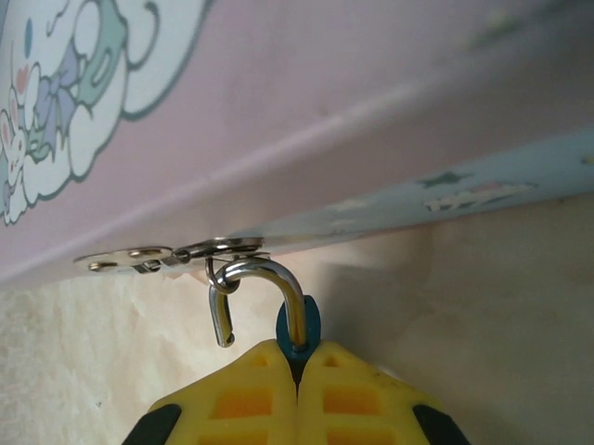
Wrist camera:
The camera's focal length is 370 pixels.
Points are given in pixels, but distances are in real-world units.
A straight line from the spot at pixel (502,278) to the spot at pixel (191,320) would be 125 millimeters long.
Seen from the camera, the spot at pixel (502,278) lies at a depth of 81 millimeters.
Comparing the spot at pixel (75,324) with the spot at pixel (213,416), the nearer to the camera is the spot at pixel (213,416).
The image puts the spot at pixel (540,285) at a depth of 77 millimeters.
